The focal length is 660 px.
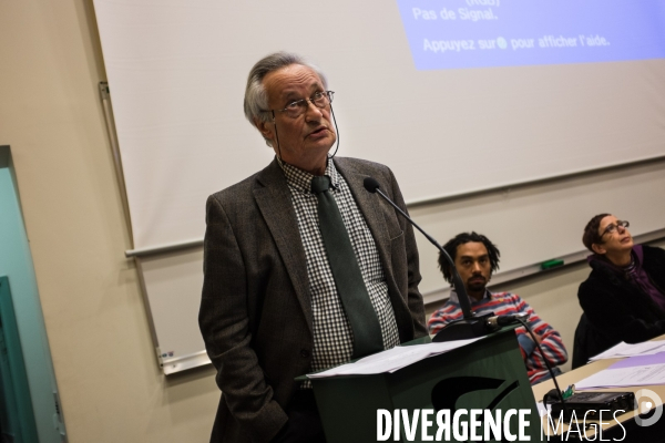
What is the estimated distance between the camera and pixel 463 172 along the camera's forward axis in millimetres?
3549

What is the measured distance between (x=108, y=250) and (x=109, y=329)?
32 centimetres

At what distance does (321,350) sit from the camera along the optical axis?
5.07 ft

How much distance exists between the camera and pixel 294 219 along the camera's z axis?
161cm

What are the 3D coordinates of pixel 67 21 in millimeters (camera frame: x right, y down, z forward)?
(-1112, -838, 2760)

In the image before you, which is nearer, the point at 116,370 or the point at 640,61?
the point at 116,370

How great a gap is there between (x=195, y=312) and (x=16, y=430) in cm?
158

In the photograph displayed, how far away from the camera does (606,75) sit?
4152 mm

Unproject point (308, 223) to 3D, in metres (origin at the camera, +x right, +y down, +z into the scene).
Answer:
(-0.06, 0.00, 1.63)

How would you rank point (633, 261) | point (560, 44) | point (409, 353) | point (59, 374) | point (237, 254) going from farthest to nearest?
point (560, 44)
point (633, 261)
point (59, 374)
point (237, 254)
point (409, 353)

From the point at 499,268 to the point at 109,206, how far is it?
2.08m

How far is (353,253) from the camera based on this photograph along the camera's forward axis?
159 centimetres

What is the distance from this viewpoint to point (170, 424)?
9.07 ft

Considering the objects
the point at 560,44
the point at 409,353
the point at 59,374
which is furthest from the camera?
the point at 560,44

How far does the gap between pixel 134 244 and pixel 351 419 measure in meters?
1.77

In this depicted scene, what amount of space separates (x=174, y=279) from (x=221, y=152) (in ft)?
1.96

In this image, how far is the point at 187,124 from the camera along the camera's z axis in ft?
9.39

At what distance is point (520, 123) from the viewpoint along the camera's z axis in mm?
3766

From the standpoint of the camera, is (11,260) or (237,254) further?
(11,260)

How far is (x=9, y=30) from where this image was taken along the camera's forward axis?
2.66 meters

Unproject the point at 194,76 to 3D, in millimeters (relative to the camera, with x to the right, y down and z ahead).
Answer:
(-608, -637, 2900)

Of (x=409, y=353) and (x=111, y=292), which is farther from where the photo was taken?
(x=111, y=292)

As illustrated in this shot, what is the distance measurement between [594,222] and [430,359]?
260 centimetres
